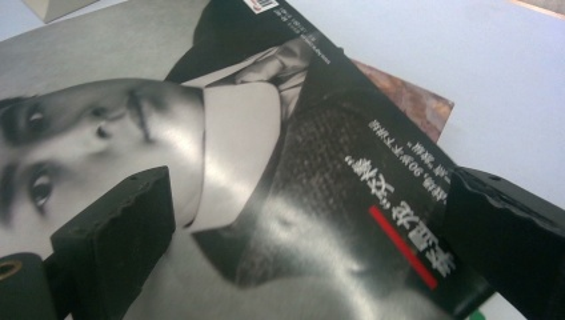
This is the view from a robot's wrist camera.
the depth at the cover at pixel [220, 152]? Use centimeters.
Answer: 11.3
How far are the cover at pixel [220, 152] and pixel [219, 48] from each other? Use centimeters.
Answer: 6.0
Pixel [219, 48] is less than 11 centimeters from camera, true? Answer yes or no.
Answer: no
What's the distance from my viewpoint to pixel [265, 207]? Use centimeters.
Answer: 10.1
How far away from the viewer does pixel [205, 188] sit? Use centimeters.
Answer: 10.5
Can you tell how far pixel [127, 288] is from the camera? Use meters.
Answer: 0.064
